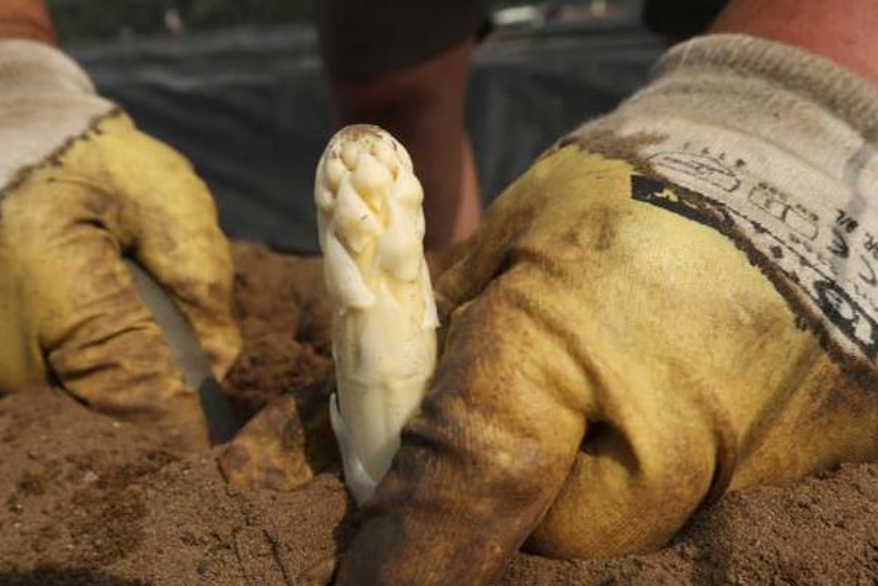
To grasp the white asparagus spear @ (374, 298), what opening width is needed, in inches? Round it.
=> ~1 in
